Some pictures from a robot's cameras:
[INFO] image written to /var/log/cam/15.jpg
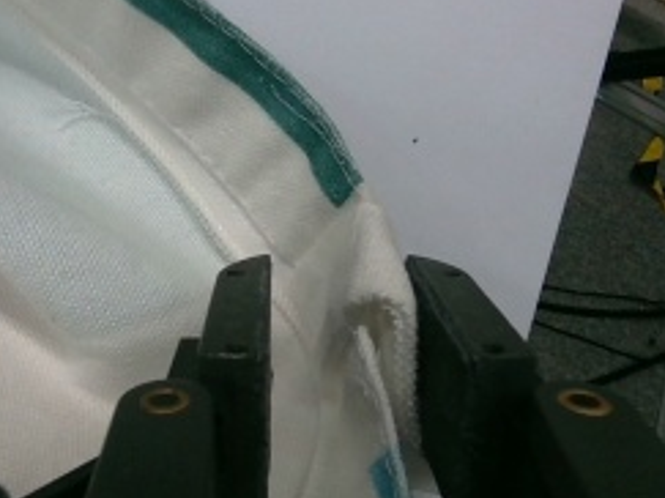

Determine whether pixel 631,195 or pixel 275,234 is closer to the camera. Pixel 275,234
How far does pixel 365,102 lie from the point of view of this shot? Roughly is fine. 19 cm
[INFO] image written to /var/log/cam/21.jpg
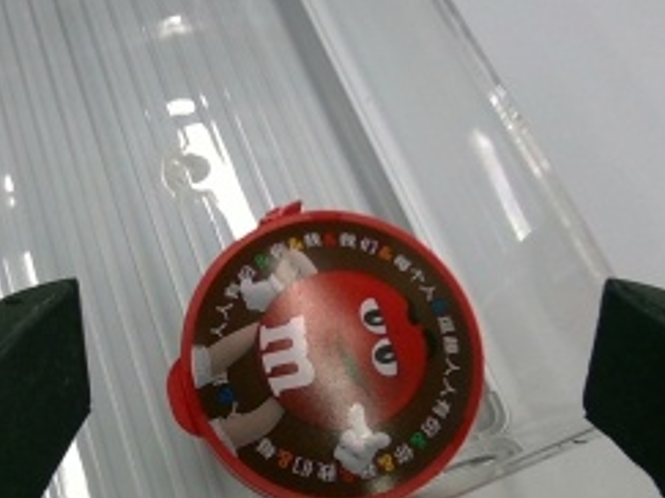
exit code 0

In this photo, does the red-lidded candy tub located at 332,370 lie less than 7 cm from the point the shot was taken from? No
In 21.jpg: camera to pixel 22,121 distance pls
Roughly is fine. 22 cm
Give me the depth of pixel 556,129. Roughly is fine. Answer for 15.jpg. 22 cm
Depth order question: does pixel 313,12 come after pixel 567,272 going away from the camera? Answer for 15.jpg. No
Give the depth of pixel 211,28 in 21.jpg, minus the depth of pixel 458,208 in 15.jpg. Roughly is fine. 6 cm
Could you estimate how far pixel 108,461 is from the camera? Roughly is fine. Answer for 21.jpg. 18 cm
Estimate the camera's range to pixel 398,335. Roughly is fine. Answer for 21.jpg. 12 cm
